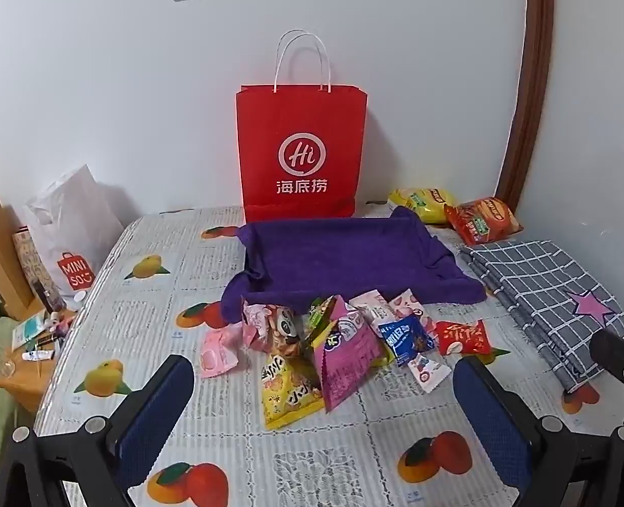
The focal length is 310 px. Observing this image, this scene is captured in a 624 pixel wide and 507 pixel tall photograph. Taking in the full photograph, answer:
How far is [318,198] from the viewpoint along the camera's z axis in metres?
0.603

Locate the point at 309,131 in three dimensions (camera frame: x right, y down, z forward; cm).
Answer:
(-0.6, -21.4, 51.6)

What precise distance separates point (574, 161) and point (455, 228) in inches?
14.56

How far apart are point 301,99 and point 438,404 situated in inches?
19.30

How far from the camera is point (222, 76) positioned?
21.13 inches

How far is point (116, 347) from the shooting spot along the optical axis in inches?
13.77

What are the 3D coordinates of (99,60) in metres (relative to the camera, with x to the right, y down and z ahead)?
(-0.456, -0.417, 0.451)

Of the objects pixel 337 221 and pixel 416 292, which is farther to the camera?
pixel 337 221

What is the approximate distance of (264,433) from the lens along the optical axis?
0.271 m

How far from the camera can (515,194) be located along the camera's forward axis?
29.05 inches

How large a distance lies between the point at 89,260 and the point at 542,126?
44.93 inches

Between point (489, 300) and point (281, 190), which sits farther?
point (281, 190)

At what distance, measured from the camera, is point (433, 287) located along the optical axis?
0.425 m

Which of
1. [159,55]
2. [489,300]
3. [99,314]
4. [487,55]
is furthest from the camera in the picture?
[487,55]

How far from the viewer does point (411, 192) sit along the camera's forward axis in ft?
2.184

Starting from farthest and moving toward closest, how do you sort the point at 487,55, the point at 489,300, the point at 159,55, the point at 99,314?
the point at 487,55, the point at 159,55, the point at 489,300, the point at 99,314

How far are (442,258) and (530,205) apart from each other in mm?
460

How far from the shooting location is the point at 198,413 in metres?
0.284

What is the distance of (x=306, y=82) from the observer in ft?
1.877

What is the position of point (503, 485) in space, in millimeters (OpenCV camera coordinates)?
(192, 233, 202)

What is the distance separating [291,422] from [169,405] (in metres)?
0.233

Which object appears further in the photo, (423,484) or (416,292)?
(416,292)

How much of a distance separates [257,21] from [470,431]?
29.08 inches
